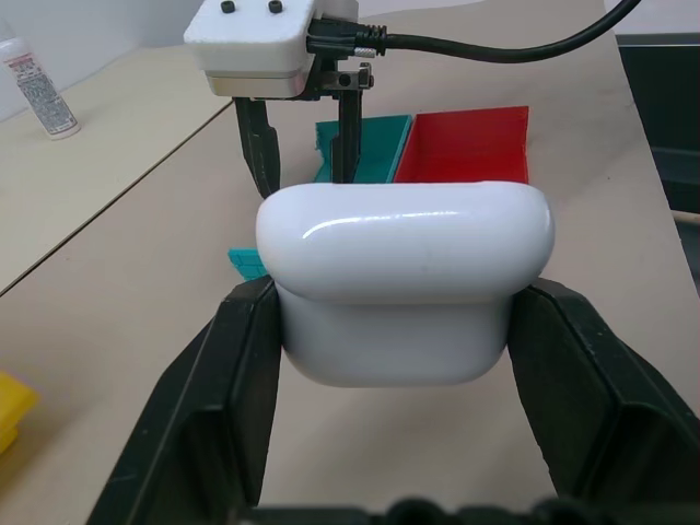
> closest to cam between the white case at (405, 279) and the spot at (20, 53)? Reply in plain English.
The white case at (405, 279) and the spot at (20, 53) differ in depth, and the closer of them is the white case at (405, 279).
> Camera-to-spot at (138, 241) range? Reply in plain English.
The spot at (138, 241) is at a depth of 11.9 inches.
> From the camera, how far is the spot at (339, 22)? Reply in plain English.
Seen from the camera, the spot at (339, 22) lies at a depth of 6.8 inches.
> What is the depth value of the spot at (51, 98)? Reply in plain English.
Measured from the camera, the spot at (51, 98) is 19.1 inches away.
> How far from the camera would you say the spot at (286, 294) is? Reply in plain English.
Looking through the camera, the spot at (286, 294) is about 3.4 inches away.
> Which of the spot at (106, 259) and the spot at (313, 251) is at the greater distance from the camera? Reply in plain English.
Of the spot at (106, 259) and the spot at (313, 251), the one farther from the camera is the spot at (106, 259).
